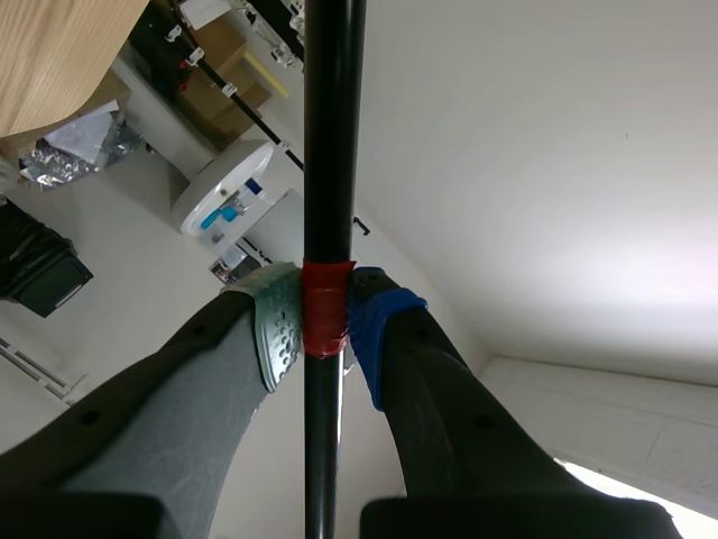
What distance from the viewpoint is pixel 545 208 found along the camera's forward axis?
1.582 m

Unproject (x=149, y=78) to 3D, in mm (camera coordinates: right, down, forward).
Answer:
(-947, -827, 1900)

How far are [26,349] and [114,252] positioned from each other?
1.748ft

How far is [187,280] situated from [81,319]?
47.8 cm

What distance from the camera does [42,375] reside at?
6.031ft

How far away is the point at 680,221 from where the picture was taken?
50.42 inches

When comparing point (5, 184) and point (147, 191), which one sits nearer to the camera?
point (5, 184)

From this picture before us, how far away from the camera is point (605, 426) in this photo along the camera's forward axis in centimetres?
191.1

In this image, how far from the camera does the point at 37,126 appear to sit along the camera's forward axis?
0.377 meters

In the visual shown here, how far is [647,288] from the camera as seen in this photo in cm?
156.6

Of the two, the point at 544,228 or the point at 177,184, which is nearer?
the point at 544,228

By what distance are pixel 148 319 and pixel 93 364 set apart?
0.967 ft

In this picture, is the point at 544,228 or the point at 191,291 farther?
the point at 191,291

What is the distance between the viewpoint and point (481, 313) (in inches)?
98.79

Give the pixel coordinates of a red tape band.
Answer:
[327,294]

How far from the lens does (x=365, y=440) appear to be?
2.534 meters

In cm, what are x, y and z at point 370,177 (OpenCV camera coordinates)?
(2.2, -43.6, 215.8)

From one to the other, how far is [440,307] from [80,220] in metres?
1.931
